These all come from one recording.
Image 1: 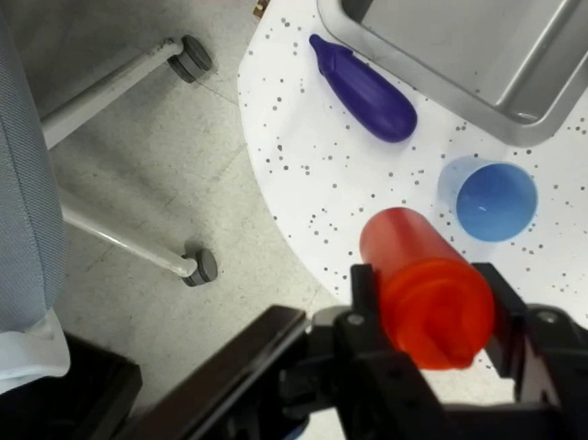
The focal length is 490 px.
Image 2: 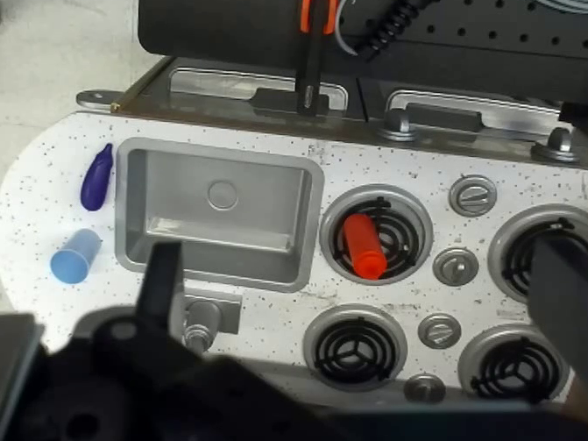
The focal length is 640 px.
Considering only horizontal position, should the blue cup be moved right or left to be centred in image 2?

right

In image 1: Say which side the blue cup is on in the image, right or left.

right

